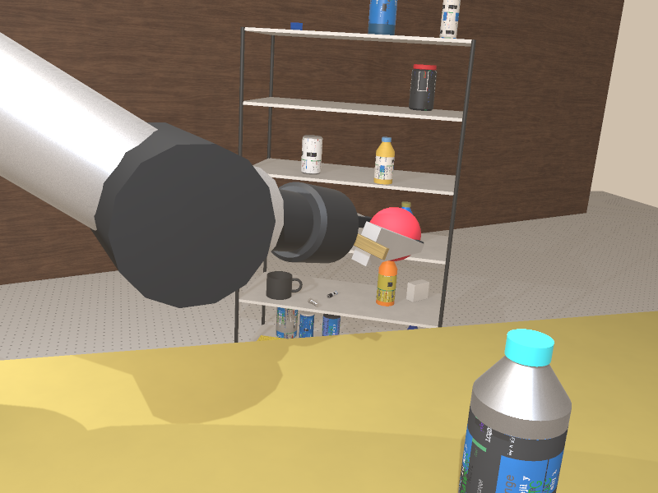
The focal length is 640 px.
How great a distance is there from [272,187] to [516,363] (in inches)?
7.91

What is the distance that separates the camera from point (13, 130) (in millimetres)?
357

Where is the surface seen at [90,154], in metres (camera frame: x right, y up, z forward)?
(-0.135, 0.052, 0.364)

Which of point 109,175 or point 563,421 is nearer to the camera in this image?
point 109,175

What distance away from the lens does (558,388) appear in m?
0.418

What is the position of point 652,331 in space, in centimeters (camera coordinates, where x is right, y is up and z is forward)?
(40.8, -10.7, 80.9)

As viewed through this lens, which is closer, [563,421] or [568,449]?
[563,421]

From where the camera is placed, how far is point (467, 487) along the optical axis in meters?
0.443

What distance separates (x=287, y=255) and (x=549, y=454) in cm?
24.0

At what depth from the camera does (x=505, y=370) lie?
16.57 inches

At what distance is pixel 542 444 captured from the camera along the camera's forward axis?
1.341 ft

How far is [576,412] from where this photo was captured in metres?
0.605

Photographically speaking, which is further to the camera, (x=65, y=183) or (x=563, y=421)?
(x=563, y=421)

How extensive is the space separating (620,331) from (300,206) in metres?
0.516

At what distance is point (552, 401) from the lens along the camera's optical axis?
410mm

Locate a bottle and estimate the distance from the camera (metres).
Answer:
(516, 421), 0.406 metres

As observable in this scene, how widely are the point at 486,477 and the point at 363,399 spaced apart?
19.2 centimetres

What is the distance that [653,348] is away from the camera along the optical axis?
757 mm
